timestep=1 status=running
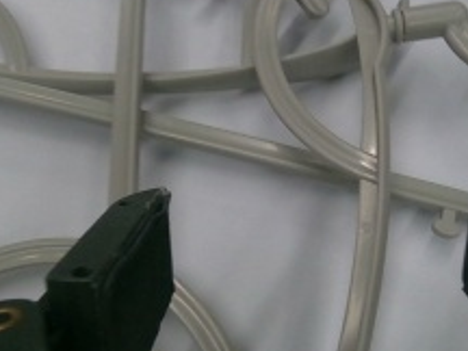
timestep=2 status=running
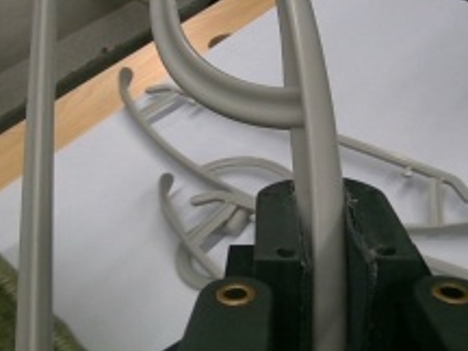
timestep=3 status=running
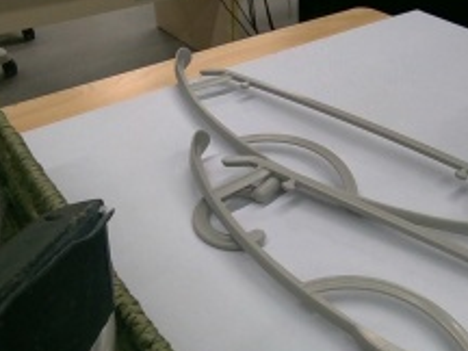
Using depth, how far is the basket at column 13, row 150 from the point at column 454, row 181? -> roughly 32.7 cm
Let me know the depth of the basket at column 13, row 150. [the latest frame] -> Roughly 21.0 cm from the viewpoint.
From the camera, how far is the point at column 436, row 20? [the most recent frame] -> 68.8 cm, roughly.
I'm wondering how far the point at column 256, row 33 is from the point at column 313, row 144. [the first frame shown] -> Just about 5.4 cm.
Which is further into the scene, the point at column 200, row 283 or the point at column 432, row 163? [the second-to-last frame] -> I think the point at column 432, row 163.
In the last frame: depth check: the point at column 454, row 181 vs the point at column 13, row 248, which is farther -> I think the point at column 454, row 181.
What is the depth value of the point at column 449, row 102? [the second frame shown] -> Approximately 48.6 cm.
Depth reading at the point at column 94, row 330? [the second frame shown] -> I'd say 34.9 cm.
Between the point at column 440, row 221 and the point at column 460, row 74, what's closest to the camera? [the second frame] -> The point at column 440, row 221 is the nearer one.
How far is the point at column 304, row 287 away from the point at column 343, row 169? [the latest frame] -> ~12.2 cm
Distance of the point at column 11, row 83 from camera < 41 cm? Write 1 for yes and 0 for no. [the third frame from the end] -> 1
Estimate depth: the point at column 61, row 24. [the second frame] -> I'd estimate 176.3 cm.
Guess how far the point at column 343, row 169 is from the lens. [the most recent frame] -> Around 37.4 cm.
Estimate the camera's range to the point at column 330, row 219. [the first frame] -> Maybe 17.7 cm.
